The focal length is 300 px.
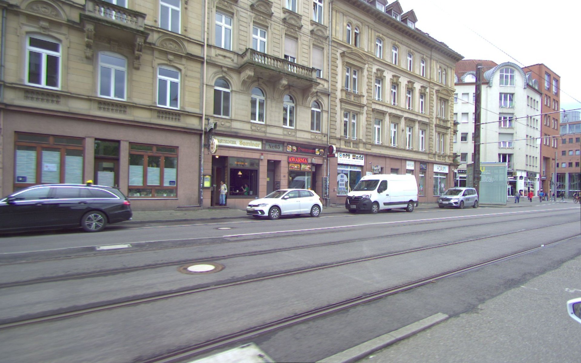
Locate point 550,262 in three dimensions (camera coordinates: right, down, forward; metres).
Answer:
(5.13, 1.50, 5.93)

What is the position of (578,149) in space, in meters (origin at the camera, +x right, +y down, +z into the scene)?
(76.40, -8.85, 79.79)

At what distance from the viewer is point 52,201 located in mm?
8866

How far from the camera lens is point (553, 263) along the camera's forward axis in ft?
19.6

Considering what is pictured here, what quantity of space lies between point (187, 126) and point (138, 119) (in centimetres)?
240

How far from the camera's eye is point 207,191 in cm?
1699

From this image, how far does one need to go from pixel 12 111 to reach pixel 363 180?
60.3 ft

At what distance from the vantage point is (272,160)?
20554 mm

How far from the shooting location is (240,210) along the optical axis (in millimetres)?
16668

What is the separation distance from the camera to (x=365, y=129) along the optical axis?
2477 cm

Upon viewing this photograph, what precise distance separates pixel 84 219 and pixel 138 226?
1.58m

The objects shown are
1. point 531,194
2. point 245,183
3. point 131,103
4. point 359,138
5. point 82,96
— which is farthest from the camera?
point 531,194

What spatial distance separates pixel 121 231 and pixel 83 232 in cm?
107

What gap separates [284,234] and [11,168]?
12.0 m

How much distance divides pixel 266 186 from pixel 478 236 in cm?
1443

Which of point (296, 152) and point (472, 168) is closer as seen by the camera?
point (296, 152)

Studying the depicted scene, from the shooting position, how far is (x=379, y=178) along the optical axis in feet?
61.1

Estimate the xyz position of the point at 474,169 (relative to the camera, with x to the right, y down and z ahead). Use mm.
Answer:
(17289, -1259, 28331)

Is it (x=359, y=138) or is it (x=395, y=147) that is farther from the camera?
(x=395, y=147)

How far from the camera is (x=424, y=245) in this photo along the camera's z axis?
24.3 feet

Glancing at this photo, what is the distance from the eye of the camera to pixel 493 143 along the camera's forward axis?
4495cm

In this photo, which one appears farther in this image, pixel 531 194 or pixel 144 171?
pixel 531 194

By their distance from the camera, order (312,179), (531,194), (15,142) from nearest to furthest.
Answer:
(15,142)
(312,179)
(531,194)
